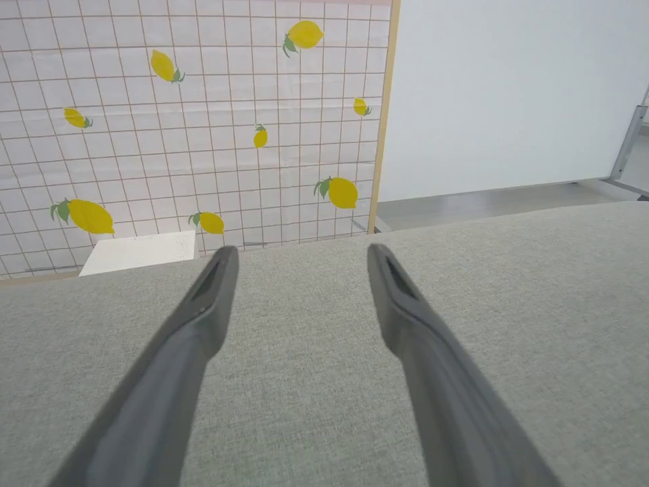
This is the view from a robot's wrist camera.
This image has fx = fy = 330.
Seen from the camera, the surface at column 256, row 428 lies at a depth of fifteen centimetres.
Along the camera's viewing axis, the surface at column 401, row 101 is ninety-six centimetres out.
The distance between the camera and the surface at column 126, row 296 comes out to twenty-four centimetres.
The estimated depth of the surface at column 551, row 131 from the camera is one hundred twenty-one centimetres.
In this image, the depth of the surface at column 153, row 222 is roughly seventy-one centimetres.
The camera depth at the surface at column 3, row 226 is sixty-one centimetres.
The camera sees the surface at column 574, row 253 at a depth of thirty-two centimetres.
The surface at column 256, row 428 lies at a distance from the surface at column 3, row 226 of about seventy-nine centimetres.
